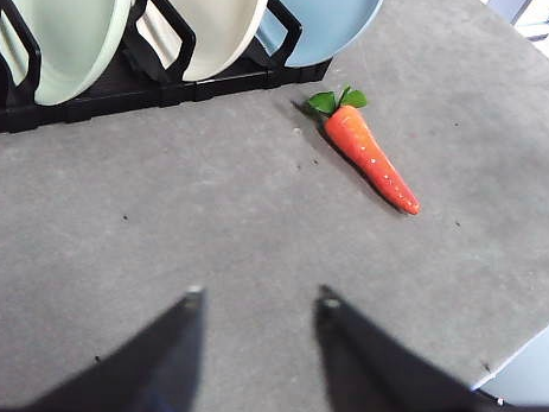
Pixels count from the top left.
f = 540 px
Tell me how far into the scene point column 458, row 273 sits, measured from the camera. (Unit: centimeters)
53.6 centimeters
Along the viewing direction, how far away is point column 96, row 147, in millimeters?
474 millimeters
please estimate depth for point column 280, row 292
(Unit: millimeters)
442 millimeters
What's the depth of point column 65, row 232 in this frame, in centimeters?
41.0 centimeters
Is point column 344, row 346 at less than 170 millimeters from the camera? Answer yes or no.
yes
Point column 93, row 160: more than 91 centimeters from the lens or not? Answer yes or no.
no
